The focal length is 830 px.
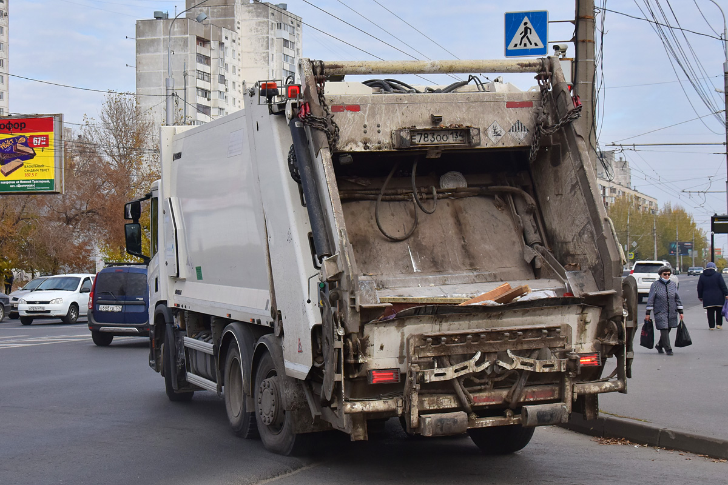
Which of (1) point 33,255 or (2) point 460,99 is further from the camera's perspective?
(1) point 33,255

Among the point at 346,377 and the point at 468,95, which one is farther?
the point at 468,95

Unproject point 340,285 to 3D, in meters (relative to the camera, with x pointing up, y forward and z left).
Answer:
(-0.29, 5.50, 0.16)

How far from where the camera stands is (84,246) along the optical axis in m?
40.9

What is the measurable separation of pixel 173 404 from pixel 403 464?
411 centimetres

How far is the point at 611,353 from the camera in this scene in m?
6.16

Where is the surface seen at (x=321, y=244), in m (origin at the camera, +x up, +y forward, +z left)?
(-0.01, 5.83, 0.30)

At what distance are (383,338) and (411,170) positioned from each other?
2030mm

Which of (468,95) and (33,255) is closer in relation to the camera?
(468,95)

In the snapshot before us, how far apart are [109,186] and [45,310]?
18.2 meters

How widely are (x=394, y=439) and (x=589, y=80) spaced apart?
4.81m

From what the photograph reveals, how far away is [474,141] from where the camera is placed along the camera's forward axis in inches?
261

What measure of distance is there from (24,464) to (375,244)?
3.34 metres

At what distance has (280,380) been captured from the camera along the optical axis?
20.9 ft

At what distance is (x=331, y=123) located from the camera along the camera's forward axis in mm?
6145

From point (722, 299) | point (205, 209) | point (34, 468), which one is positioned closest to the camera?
point (34, 468)

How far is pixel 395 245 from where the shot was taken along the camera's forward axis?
688cm

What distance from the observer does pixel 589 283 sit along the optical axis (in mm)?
6340

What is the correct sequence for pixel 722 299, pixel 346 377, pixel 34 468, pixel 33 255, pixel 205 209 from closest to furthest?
pixel 346 377, pixel 34 468, pixel 205 209, pixel 722 299, pixel 33 255

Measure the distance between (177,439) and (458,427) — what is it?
3302mm

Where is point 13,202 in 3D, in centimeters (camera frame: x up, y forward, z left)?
(184, 3838, 1627)

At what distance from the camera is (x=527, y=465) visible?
21.6ft

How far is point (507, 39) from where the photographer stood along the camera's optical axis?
1068cm
